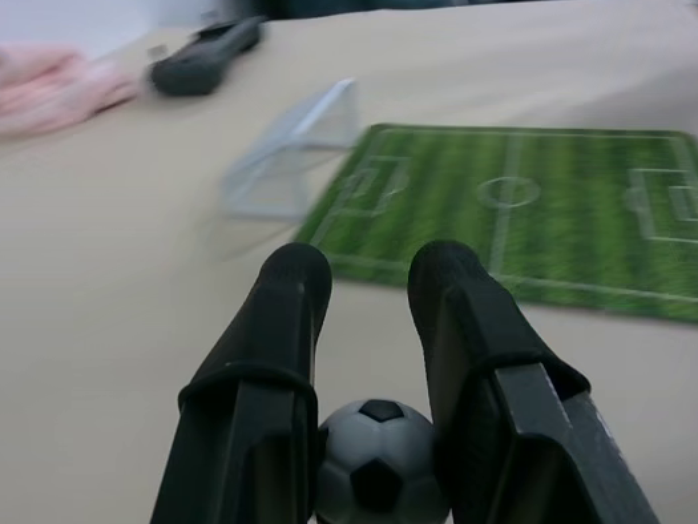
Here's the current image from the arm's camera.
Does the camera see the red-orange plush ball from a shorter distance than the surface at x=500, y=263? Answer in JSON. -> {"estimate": null}
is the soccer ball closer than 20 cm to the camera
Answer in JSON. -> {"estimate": true}
